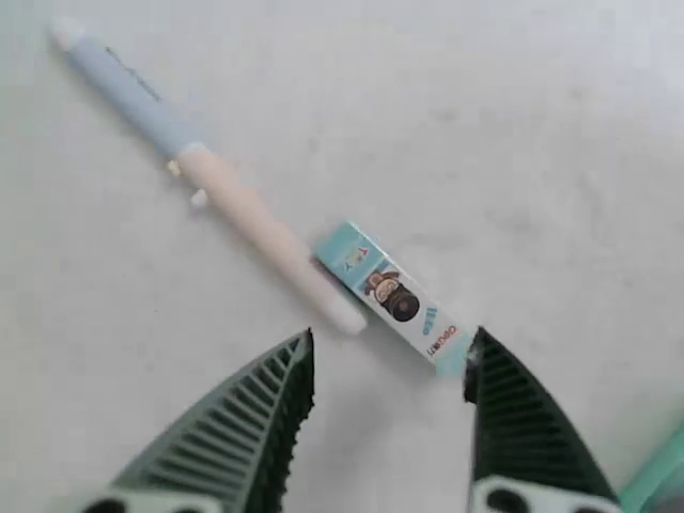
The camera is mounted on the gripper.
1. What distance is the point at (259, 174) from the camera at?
16.7 cm
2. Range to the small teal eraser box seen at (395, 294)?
15.7 cm
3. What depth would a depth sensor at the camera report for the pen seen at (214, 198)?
16.6 cm
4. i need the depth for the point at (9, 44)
16.6 cm
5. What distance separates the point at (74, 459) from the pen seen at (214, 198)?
10.3 cm
